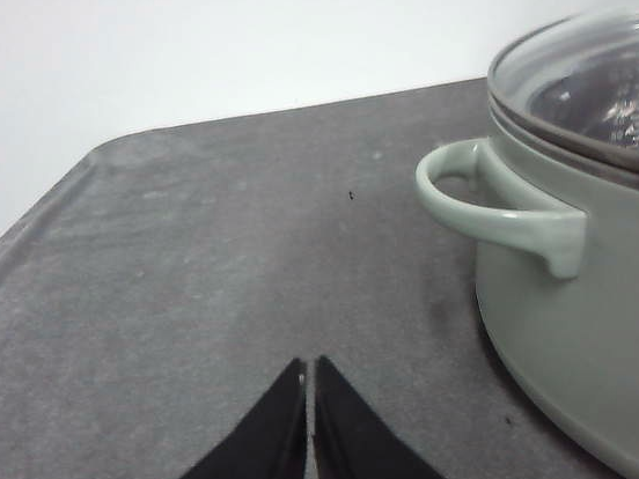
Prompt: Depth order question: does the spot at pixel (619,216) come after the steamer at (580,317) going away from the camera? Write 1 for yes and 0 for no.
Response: 0

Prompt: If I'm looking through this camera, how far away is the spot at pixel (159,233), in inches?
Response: Approx. 18.9 inches.

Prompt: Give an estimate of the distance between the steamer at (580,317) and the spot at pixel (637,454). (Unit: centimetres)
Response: Approx. 5.2 centimetres.

